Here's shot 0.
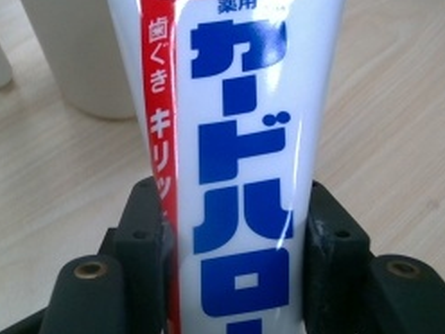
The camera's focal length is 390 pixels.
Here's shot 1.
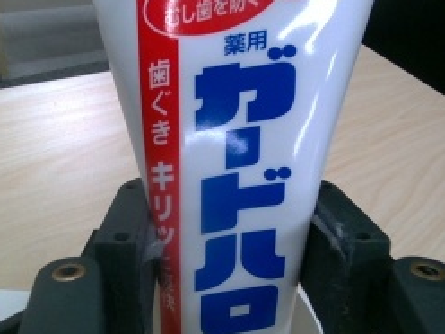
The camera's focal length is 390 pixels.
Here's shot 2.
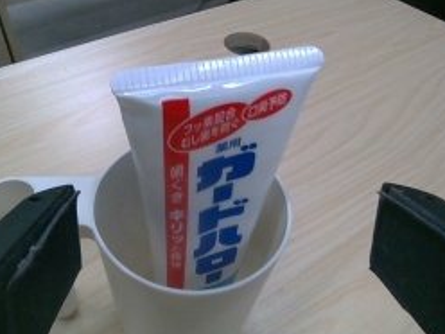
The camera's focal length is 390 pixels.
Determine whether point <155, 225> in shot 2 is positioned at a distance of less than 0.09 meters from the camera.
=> Nope.
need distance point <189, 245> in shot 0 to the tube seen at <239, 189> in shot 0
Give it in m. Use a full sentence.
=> The real-world distance between point <189, 245> in shot 0 and the tube seen at <239, 189> in shot 0 is approximately 0.016 meters.
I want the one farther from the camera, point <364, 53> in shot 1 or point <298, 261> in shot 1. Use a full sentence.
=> Of point <364, 53> in shot 1 and point <298, 261> in shot 1, the one farther from the camera is point <364, 53> in shot 1.
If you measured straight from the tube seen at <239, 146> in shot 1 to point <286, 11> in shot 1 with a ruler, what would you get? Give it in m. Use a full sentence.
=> Measured point to point, the tube seen at <239, 146> in shot 1 and point <286, 11> in shot 1 are 0.024 meters apart.
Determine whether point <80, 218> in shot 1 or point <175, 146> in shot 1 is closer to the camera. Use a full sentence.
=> The nearer to the camera, of point <80, 218> in shot 1 and point <175, 146> in shot 1, is point <175, 146> in shot 1.
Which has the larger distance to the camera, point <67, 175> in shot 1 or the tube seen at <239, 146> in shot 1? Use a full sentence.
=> Checking point <67, 175> in shot 1 against the tube seen at <239, 146> in shot 1, the farther from the camera turns out to be point <67, 175> in shot 1.
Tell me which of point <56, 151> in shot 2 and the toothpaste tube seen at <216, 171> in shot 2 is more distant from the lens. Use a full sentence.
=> Measured from the camera, the farther of point <56, 151> in shot 2 and the toothpaste tube seen at <216, 171> in shot 2 is point <56, 151> in shot 2.
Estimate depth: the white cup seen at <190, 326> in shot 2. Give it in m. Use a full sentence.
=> From the lens, the white cup seen at <190, 326> in shot 2 is about 0.144 meters away.
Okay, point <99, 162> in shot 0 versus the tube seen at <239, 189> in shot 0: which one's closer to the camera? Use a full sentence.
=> The nearer to the camera, of point <99, 162> in shot 0 and the tube seen at <239, 189> in shot 0, is the tube seen at <239, 189> in shot 0.
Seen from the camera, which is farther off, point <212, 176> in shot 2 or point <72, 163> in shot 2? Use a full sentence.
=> Of the pair point <212, 176> in shot 2 and point <72, 163> in shot 2, the one farther out is point <72, 163> in shot 2.
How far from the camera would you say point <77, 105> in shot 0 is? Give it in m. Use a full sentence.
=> As far as I can tell, point <77, 105> in shot 0 is 0.195 meters from the camera.
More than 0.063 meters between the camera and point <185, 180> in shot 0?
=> Yep.
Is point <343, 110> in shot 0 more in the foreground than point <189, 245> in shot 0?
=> Nope.
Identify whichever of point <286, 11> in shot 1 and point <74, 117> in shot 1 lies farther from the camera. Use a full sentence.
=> From the camera's viewpoint, the farther of point <286, 11> in shot 1 and point <74, 117> in shot 1 is point <74, 117> in shot 1.
